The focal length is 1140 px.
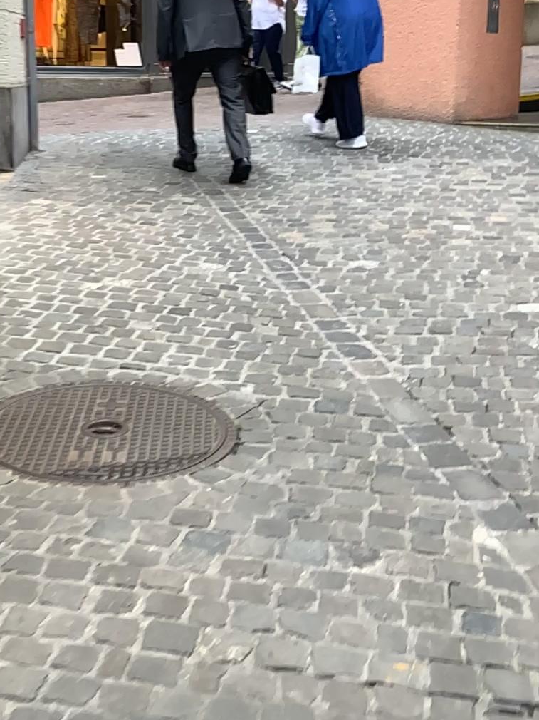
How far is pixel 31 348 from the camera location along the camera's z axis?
3.88m

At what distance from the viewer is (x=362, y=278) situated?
4.85 m

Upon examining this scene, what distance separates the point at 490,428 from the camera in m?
3.40

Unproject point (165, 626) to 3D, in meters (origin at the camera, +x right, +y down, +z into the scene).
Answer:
(-0.21, 0.53, 2.33)

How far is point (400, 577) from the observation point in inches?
101

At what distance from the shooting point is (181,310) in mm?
4338

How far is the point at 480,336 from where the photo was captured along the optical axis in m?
4.17

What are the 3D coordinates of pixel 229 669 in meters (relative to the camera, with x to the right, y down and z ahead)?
(-0.08, 0.58, 2.20)

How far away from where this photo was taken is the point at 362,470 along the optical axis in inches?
122

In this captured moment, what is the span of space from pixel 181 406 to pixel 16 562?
1024 mm

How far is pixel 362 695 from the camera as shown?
215 centimetres

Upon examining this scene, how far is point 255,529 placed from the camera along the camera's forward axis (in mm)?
2752

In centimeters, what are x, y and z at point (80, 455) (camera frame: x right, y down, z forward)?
(-51, 26, 309)
